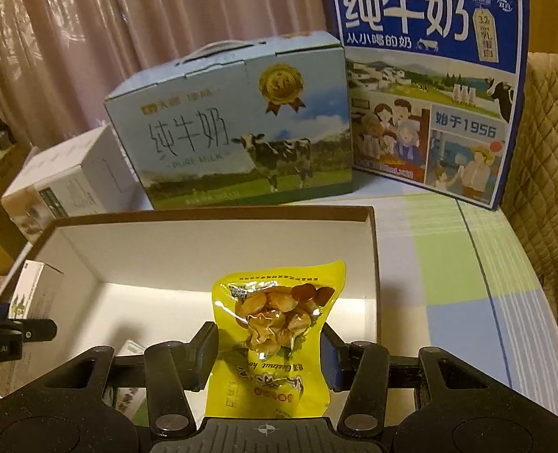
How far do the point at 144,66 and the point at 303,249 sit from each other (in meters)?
1.244

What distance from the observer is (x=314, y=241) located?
26.0cm

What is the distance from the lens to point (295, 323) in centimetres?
13.4

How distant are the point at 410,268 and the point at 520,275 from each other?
0.449ft

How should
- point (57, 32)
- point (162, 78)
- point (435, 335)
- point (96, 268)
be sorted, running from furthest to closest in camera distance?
point (57, 32) → point (96, 268) → point (162, 78) → point (435, 335)

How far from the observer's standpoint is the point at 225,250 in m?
0.288

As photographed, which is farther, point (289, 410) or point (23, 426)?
point (289, 410)

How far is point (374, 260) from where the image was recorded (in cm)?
19.6

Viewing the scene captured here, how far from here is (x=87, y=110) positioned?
128.3 centimetres

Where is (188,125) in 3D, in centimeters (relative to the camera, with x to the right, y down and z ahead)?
(-10.2, -11.8, 34.8)

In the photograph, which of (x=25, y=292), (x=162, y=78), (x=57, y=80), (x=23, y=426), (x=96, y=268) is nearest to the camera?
(x=23, y=426)

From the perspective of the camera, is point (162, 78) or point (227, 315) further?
point (162, 78)

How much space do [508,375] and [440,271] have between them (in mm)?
135

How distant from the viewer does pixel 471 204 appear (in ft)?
1.237

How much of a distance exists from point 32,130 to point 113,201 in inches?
57.07

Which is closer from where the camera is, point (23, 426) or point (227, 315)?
point (23, 426)

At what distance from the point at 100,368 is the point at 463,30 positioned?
386 millimetres

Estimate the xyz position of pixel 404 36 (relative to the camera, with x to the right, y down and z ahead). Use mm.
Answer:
(141, -214, 295)

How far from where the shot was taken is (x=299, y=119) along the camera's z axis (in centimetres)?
35.3

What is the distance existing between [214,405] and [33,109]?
1796mm

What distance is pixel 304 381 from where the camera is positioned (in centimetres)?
12.4

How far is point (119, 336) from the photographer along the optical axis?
0.315 meters

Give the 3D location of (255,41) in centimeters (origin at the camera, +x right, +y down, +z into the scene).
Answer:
(-2.8, -23.7, 36.2)
